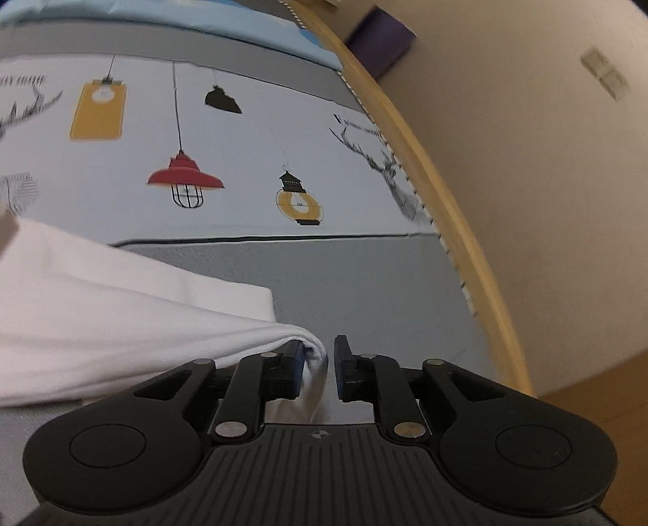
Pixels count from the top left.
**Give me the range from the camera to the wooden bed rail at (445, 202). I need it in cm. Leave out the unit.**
45.5

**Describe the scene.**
A black gripper is at a bundle of white cloth lying on a grey surface with a wooden edge. Across the surface runs a white panel printed with hanging lamps and antlered deer, with light blue fabric beyond it. A plain wall and a brown floor are visible on the right.

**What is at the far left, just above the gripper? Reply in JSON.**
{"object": "white cloth"}

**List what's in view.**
A black two-fingered gripper, white cloth, a grey surface with a printed panel, light blue fabric, a wooden edge, a purple object and a wall plate.

